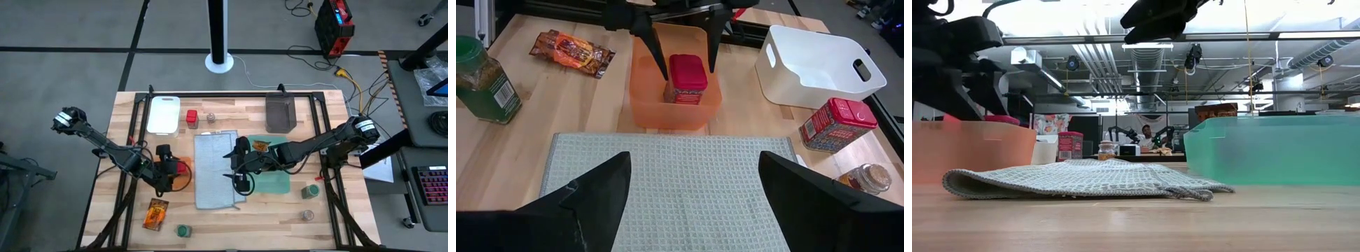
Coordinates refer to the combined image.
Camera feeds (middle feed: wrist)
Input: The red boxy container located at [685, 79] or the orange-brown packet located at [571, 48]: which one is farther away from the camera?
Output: The orange-brown packet.
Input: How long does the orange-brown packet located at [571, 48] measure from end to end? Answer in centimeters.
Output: 12.4 cm.
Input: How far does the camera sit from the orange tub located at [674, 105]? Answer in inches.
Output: 11.8 in.
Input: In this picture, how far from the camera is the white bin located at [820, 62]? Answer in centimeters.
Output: 50.4 cm.
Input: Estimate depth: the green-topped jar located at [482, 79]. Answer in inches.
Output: 9.9 in.
